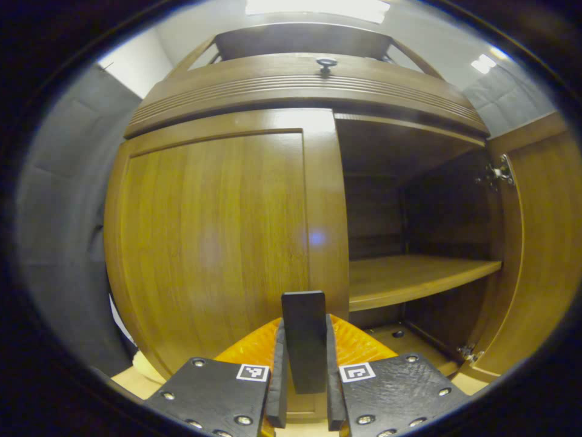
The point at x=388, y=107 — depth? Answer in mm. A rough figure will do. Roughly 186 millimeters
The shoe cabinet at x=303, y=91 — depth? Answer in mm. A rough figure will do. Roughly 186 millimeters
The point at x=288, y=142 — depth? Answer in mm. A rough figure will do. Roughly 180 millimeters
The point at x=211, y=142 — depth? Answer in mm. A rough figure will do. Roughly 181 millimeters
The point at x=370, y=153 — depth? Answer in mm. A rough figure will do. Roughly 317 millimeters
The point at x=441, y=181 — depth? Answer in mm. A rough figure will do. Roughly 344 millimeters
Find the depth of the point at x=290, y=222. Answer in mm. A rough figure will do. Roughly 171 millimeters
